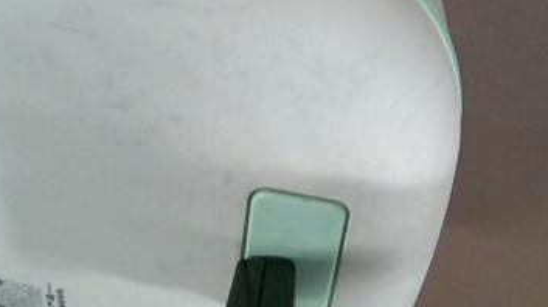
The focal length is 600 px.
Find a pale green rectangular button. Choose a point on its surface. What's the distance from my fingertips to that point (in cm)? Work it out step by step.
Where the fingertips would meet: pixel (272, 277), depth ≈ 15.5 cm
Pale green rectangular button: pixel (306, 234), depth ≈ 15.7 cm
Forward = object depth − fingertip depth = 15.7 − 15.5 = 0.2 cm
Right of the fingertips ≈ 0.9 cm
Down from the fingertips ≈ -1.0 cm
Distance = √(forward² + right² + down²) = √(0.2² + 0.9² + (-1.0)²) = 1.4 cm
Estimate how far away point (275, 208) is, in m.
0.155
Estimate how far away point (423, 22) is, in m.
0.145
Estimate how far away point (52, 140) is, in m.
0.156
